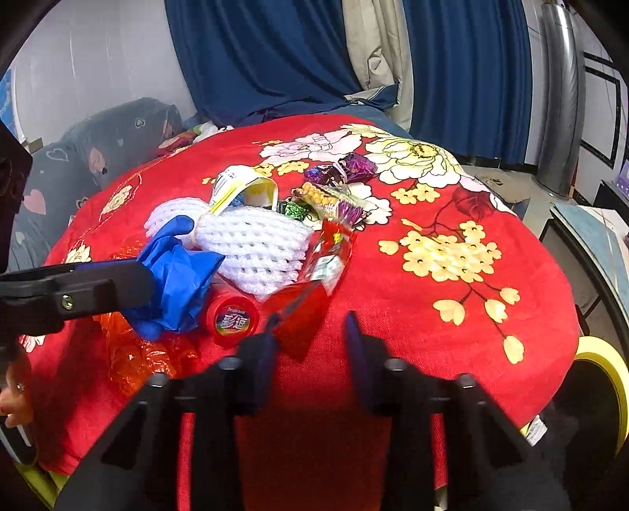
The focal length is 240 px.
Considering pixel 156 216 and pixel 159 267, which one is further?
pixel 156 216

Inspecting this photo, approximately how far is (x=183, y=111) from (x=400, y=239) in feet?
6.48

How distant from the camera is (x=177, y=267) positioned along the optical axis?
9.7 cm

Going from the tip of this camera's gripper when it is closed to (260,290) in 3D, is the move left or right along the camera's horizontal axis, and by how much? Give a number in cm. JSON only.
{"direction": "left", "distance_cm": 3.2}

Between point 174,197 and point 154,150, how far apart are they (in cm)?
139.3

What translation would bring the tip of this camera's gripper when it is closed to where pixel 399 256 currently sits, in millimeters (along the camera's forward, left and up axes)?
(35, -61, 38)

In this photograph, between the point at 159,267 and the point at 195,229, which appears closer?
the point at 159,267

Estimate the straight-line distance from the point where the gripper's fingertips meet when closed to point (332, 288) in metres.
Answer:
0.02

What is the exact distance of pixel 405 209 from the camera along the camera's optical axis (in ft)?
0.71

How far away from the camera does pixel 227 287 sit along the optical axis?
12.3 cm

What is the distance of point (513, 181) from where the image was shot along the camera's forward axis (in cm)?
92.3

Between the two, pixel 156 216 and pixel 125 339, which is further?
pixel 156 216

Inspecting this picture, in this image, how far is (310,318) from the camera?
120mm

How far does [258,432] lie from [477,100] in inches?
80.68

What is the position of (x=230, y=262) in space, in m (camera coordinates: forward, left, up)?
(0.143, 0.051, -0.002)

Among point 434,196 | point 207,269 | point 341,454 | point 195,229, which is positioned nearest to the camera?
point 341,454

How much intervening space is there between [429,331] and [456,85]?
6.135 feet

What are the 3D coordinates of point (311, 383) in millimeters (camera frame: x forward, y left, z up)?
(104, 1, -59)

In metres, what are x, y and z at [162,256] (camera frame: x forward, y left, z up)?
(0.100, 0.073, 0.001)

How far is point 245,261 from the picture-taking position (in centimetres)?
14.1

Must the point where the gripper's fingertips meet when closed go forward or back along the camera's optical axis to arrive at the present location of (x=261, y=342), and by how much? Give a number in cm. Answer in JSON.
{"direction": "back", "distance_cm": 3.5}

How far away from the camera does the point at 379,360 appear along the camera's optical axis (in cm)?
8.4

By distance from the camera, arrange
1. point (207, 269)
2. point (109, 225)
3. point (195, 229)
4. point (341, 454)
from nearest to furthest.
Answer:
point (341, 454), point (207, 269), point (195, 229), point (109, 225)

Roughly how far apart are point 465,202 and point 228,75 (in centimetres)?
160.9

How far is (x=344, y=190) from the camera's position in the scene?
0.23 metres

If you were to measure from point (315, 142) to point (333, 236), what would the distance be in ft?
0.96

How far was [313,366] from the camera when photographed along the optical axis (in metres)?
0.11
